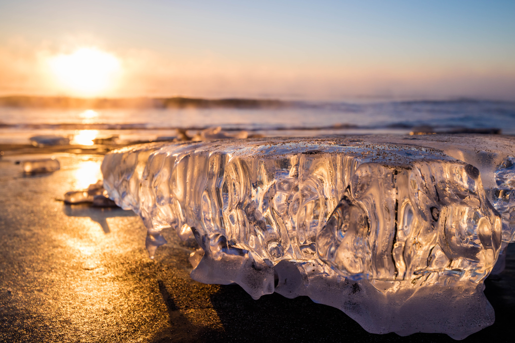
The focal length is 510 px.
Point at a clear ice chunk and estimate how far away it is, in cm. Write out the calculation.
Pixel: (49, 140)
Endpoints: (30, 140), (69, 140)
Span in the image = 69 - 30 = 39 px
Actual span ≈ 22.0 cm
Distance = focal length · actual span / span in the image = 510 · 22.0 / 39 = 287.7 cm
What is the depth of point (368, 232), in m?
0.961
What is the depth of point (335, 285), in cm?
102.8
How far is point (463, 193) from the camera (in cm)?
98.2
